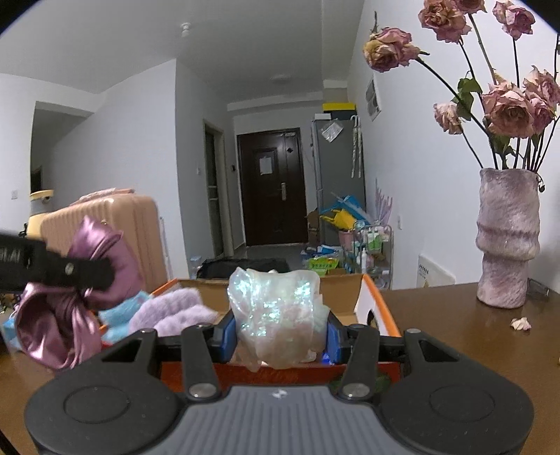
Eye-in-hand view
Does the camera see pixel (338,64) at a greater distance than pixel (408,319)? yes
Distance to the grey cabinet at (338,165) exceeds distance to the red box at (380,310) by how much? 2.44 m
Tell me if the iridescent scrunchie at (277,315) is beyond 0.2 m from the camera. no
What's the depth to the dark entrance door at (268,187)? 4.60 m
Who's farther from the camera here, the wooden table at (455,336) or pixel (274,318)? the wooden table at (455,336)
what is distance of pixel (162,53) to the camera 1.99 m
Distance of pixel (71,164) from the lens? 2.60 m
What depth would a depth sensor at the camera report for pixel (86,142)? 2.51 m
